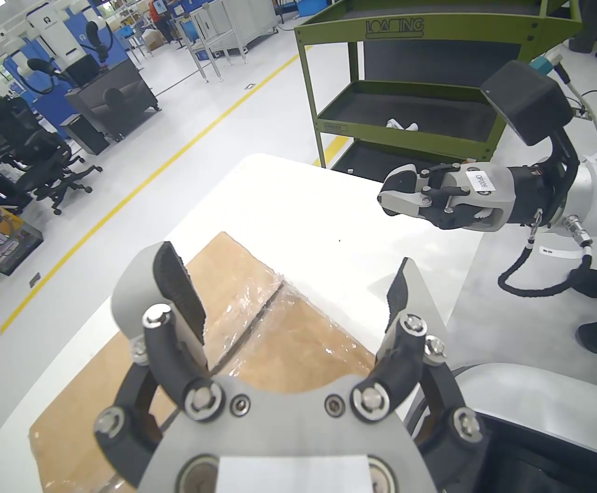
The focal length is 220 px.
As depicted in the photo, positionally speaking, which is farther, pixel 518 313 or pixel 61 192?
pixel 61 192

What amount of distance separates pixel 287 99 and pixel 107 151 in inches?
96.81

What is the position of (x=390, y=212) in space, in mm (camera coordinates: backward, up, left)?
(-294, 49, -132)

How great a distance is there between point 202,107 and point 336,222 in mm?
3072

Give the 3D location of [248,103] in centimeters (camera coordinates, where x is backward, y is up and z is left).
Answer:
(-240.9, 160.2, 47.2)

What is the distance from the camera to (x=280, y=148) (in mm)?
1775

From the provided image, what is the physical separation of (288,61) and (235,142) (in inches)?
68.01

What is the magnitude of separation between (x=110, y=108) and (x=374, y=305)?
12.530 ft

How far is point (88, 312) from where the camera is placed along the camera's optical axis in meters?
1.355

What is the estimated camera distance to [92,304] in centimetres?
138.1

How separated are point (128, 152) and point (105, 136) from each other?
895mm

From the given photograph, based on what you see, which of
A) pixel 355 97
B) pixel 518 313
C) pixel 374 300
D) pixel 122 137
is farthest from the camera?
pixel 122 137

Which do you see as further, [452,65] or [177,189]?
[177,189]

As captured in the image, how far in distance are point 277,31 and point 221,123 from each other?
299.8 cm

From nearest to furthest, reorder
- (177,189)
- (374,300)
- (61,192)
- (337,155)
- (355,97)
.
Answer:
(374,300), (355,97), (337,155), (177,189), (61,192)

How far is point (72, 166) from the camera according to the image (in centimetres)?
281.4

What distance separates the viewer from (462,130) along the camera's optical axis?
0.746 meters

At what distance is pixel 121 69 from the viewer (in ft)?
8.446

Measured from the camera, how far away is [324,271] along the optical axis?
402 millimetres

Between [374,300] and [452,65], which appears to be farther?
[452,65]

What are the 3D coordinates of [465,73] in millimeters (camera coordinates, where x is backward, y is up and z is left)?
(-854, 734, -727)

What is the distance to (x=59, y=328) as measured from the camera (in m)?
1.341

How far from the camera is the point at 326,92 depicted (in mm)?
2102
